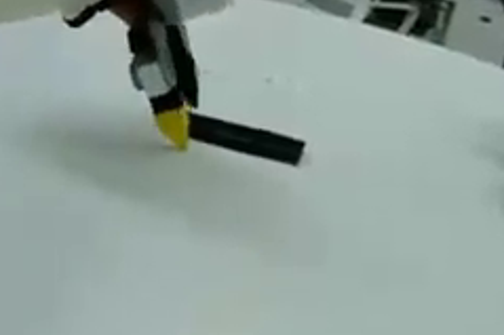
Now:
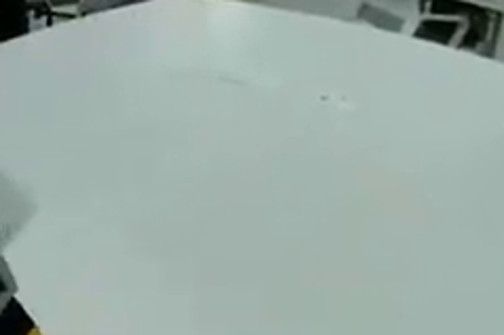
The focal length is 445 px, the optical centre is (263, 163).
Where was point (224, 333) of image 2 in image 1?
[172, 322]
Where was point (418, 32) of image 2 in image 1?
[368, 19]
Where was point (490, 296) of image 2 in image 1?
[443, 281]
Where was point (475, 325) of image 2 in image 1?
[429, 311]
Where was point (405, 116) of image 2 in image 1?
[355, 101]
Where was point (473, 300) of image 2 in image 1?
[426, 286]
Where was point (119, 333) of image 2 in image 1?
[63, 323]
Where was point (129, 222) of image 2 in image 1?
[73, 206]
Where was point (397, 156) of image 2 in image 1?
[346, 141]
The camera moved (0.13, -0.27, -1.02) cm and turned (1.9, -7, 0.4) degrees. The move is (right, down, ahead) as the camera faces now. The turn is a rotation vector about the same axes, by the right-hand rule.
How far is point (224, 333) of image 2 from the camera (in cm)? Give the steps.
In image 1: (172, 322)
Lens distortion: too large to triangulate
Depth ≈ 27.7 cm
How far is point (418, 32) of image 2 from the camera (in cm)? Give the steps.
In image 1: (368, 19)
Lens distortion: too large to triangulate
Depth ≈ 194.6 cm
